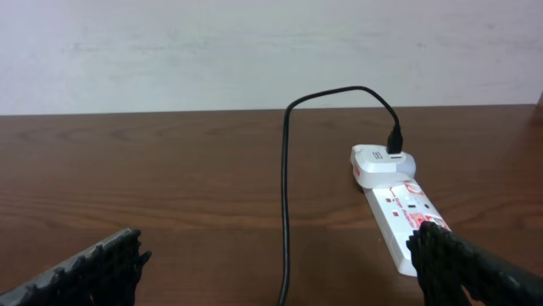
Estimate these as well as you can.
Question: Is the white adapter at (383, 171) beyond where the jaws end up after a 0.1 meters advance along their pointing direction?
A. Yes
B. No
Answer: A. Yes

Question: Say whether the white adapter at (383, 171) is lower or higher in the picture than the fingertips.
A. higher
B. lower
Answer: A. higher

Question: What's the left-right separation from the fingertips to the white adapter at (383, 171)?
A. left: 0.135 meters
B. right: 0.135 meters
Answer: B. right: 0.135 meters

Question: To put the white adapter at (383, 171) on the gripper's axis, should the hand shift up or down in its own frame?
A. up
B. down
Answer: B. down

